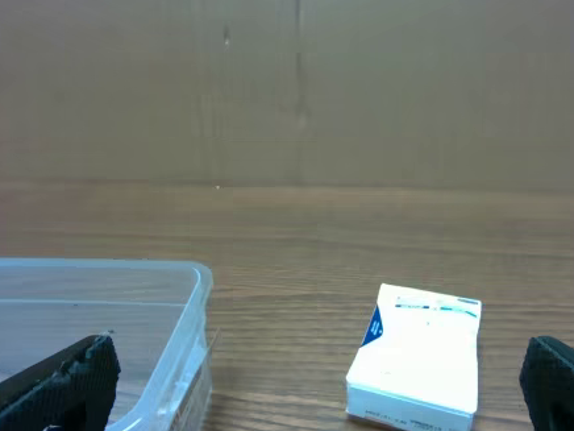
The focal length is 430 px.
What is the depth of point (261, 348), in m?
0.352
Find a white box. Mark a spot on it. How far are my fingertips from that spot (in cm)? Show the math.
Where the fingertips would meet: pixel (312, 361), depth ~ 9.5 cm
White box: pixel (412, 377), depth ~ 27.3 cm
Forward = object depth - fingertip depth = 27.3 - 9.5 = 17.8 cm
Right of the fingertips ~ 6.4 cm
Down from the fingertips ~ 7.7 cm
Distance = sqrt(forward**2 + right**2 + down**2) = sqrt(17.8**2 + 6.4**2 + 7.7**2) = 20.4 cm
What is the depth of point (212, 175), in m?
0.674
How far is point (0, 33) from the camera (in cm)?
62.0
